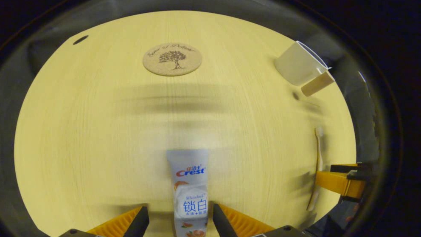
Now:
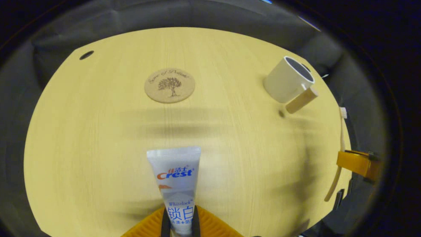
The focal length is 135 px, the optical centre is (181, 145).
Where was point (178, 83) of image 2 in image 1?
[182, 56]
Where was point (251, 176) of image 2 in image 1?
[268, 162]
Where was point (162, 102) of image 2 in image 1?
[164, 75]
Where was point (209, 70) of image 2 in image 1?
[216, 46]
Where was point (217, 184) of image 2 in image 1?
[231, 172]
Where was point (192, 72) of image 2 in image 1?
[197, 47]
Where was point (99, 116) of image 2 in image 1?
[91, 94]
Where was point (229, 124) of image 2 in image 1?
[243, 101]
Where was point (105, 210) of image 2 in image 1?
[97, 204]
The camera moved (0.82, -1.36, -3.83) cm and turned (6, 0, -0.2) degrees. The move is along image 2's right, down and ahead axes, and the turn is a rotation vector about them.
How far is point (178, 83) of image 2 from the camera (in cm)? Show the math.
In image 1: (182, 56)
Lens distortion: too large to triangulate
Depth ≈ 23.8 cm
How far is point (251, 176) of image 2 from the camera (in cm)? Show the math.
In image 1: (268, 162)
Lens distortion: too large to triangulate
Depth ≈ 19.6 cm
